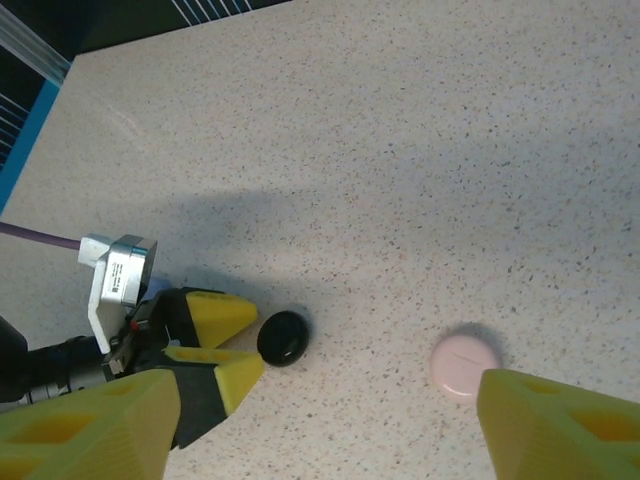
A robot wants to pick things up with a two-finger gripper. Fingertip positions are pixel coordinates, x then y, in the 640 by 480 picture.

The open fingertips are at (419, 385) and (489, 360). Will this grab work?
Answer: No

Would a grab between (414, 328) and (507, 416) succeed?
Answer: Yes

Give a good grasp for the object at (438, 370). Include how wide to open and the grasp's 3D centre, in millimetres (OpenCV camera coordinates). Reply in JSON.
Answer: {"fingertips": [[419, 381], [510, 346]], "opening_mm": 71, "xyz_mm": [106, 89, 289]}

